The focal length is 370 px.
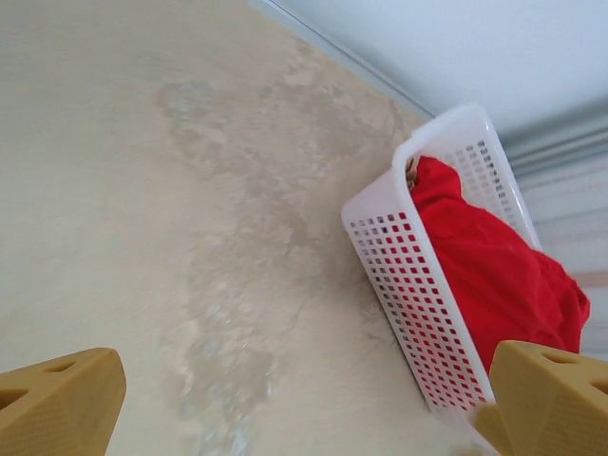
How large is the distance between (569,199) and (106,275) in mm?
781

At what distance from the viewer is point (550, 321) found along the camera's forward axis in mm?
356

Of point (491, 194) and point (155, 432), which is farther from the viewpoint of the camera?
point (491, 194)

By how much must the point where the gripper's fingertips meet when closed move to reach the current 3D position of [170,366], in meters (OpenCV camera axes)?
(-0.088, 0.061, 0.155)

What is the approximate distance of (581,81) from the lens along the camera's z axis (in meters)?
0.64

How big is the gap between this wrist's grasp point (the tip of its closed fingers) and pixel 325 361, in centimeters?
26.4

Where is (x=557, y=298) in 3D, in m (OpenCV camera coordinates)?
(0.275, 0.078, 0.392)

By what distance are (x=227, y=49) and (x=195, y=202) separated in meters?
0.16

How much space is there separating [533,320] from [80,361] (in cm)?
35.9

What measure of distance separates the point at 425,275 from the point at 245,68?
0.25 m

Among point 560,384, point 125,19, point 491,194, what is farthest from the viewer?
point 491,194

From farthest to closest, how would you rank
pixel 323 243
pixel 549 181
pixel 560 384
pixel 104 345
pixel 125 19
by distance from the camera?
1. pixel 549 181
2. pixel 323 243
3. pixel 125 19
4. pixel 104 345
5. pixel 560 384

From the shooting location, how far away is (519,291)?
1.107ft

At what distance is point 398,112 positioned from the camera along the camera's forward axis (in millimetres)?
530

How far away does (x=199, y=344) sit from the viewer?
26.5cm

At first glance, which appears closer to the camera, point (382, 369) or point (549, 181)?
point (382, 369)

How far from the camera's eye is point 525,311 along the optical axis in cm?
33.0

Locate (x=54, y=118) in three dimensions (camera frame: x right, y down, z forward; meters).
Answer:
(-0.157, -0.068, 0.234)

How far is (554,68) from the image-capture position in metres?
0.60

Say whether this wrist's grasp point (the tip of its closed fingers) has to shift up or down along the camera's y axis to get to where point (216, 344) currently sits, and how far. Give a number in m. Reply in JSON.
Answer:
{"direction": "down", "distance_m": 0.054}

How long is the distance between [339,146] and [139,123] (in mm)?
223

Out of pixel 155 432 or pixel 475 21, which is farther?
pixel 475 21

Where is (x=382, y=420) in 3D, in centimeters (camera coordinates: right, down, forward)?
(8.4, 19.8, 37.4)

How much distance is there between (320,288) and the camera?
1.168 feet

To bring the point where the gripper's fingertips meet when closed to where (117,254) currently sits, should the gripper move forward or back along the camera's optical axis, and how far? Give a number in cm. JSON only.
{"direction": "forward", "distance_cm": 14.8}

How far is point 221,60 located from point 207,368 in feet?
0.86

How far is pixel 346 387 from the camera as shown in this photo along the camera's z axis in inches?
13.81
